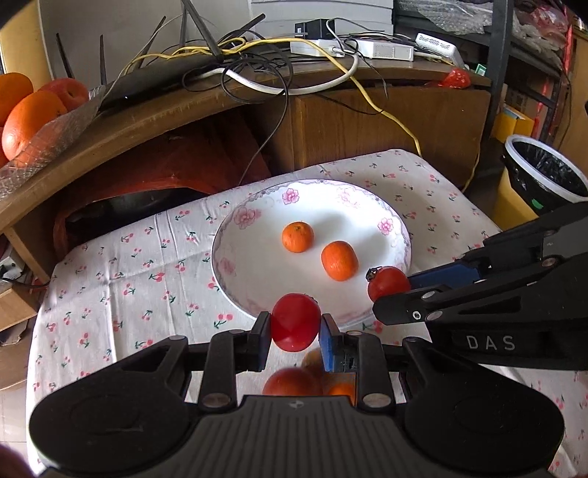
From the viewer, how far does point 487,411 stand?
4.6 cm

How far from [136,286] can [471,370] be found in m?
0.296

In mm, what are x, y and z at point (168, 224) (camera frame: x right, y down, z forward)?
(-154, -37, 309)

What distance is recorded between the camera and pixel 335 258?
22.8 cm

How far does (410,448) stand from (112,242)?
371 millimetres

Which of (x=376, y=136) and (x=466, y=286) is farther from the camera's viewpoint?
(x=376, y=136)

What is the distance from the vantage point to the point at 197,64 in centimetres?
30.6

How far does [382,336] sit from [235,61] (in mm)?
391

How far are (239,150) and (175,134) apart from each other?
0.121m

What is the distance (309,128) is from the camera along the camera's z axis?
332 millimetres

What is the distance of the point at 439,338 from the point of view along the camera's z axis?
91 mm

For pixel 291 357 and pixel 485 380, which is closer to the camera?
pixel 485 380

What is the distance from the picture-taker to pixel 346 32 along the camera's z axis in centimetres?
46.9

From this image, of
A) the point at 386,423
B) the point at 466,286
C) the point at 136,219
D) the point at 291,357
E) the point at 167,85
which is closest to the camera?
the point at 386,423

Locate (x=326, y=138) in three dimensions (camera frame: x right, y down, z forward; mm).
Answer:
(44, -160, 351)

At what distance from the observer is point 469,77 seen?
0.323 m

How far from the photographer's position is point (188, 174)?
33.3cm

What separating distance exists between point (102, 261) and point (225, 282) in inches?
7.59

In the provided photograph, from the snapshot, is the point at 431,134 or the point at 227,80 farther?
the point at 431,134

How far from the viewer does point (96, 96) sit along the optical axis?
0.206 meters

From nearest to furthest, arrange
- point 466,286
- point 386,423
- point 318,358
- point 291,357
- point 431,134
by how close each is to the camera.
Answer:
point 386,423 → point 466,286 → point 318,358 → point 291,357 → point 431,134

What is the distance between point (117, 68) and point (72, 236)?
0.357m

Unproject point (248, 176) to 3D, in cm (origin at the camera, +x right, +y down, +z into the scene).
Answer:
(-7.4, -12.7, 42.7)
